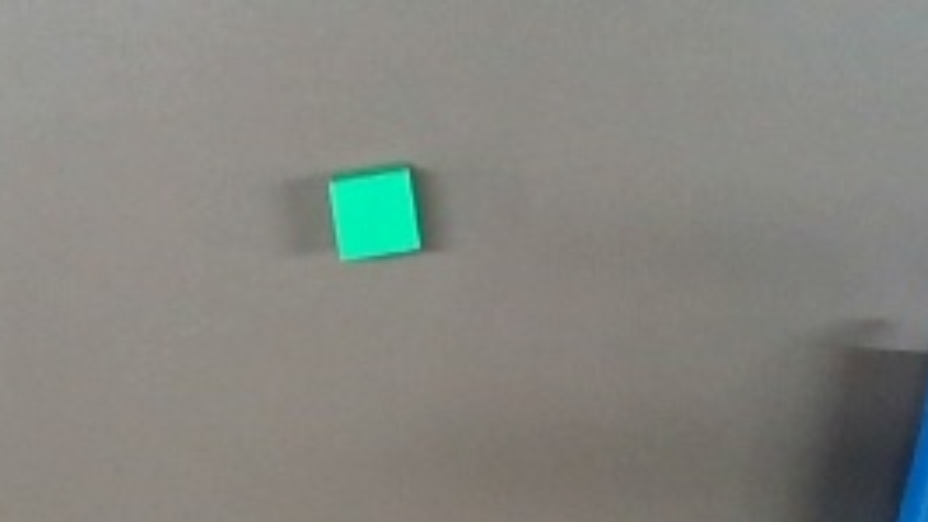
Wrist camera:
The estimated width of the green cube is 4 centimetres.
The camera sees the green cube at a depth of 58 centimetres.
